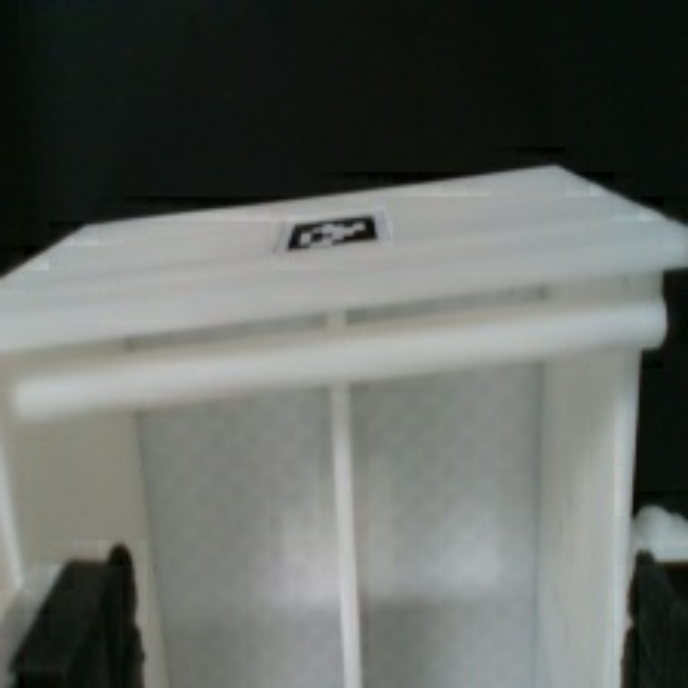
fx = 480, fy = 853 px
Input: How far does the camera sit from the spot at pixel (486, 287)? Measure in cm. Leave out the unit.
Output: 8.7
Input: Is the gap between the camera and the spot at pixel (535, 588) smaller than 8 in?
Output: Yes.
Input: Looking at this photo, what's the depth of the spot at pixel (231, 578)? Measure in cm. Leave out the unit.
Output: 15.8
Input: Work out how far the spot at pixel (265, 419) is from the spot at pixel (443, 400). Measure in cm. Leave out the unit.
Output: 5.5
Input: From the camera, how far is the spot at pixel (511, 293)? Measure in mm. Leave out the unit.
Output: 144
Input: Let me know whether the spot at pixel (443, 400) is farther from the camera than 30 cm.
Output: No.
